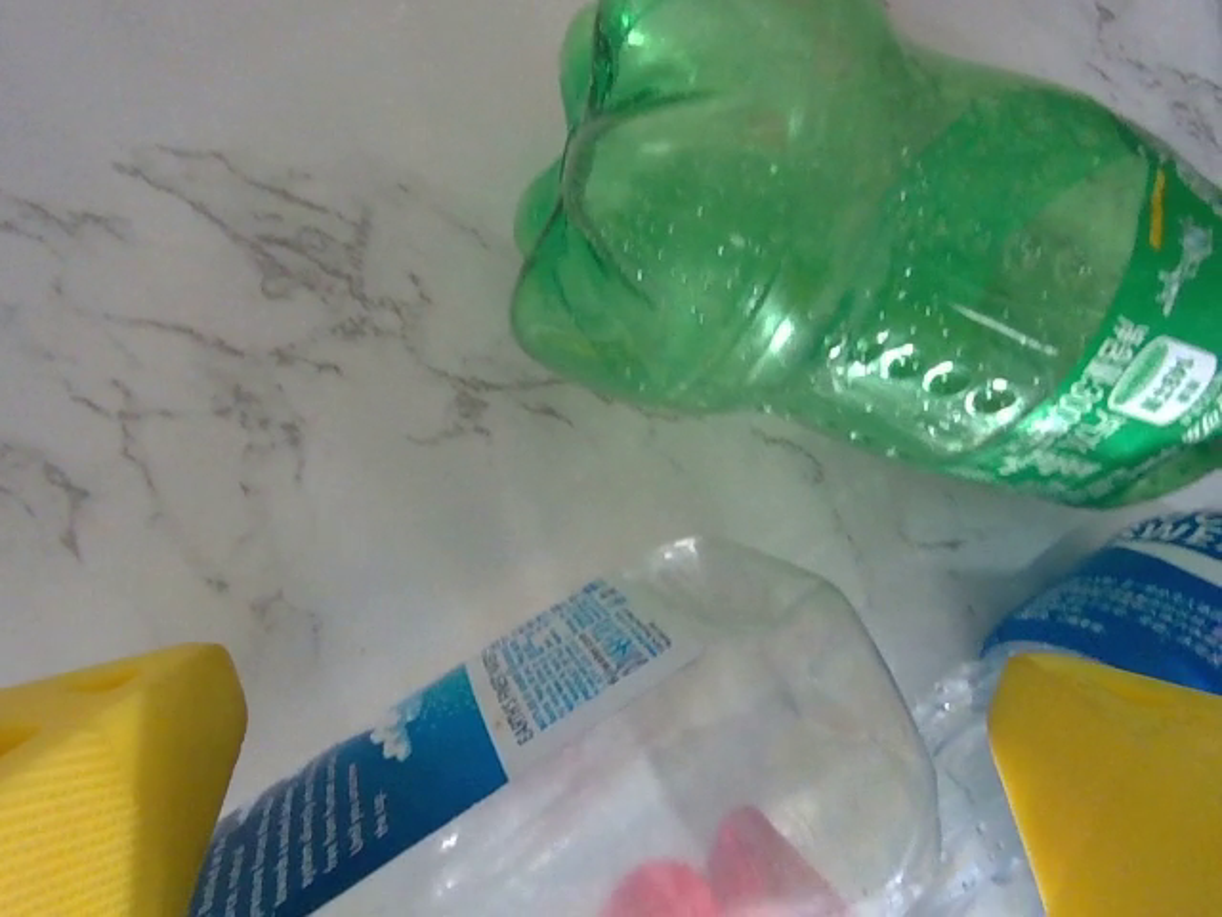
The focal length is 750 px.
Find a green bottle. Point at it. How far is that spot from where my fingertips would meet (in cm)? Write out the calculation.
Where the fingertips would meet: at (615, 688), depth ≈ 9.5 cm
Green bottle: at (860, 251), depth ≈ 8.8 cm
Ahead = object depth - fingertip depth = 8.8 - 9.5 = -0.7 cm
Right of the fingertips ≈ 2.9 cm
Down from the fingertips ≈ -5.4 cm
Straight-line distance = √(ahead² + right² + down²) = √((-0.7)² + 2.9² + (-5.4)²) = 6.2 cm
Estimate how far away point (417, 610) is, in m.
0.13
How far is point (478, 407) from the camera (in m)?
0.13
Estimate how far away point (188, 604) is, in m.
0.12
